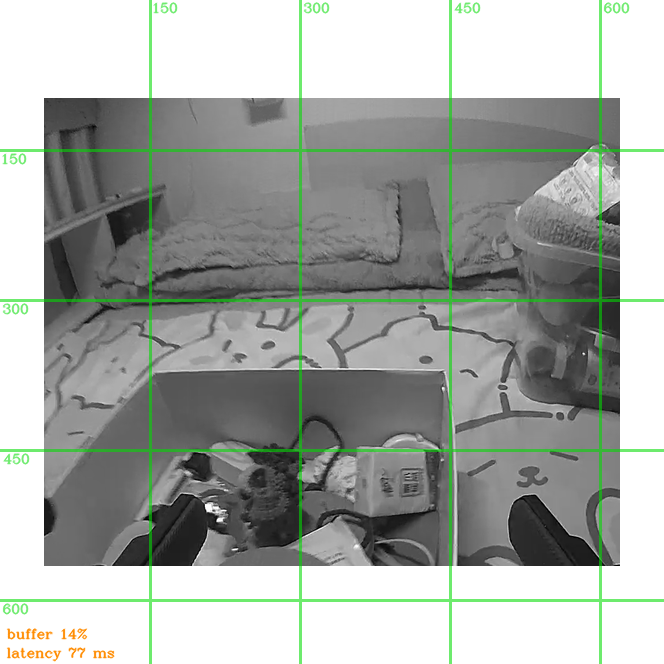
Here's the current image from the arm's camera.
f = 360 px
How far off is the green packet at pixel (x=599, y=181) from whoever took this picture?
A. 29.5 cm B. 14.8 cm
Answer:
A
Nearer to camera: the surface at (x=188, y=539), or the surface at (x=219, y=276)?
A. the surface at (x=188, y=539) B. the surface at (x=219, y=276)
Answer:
A
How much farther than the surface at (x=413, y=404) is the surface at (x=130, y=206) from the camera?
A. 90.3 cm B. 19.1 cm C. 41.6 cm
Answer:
A
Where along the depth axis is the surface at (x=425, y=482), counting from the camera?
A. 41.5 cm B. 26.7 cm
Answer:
B
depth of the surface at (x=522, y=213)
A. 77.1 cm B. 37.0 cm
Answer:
B
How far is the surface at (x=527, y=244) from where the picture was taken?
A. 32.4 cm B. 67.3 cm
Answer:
A
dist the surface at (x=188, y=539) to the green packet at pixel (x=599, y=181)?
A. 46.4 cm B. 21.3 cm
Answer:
A
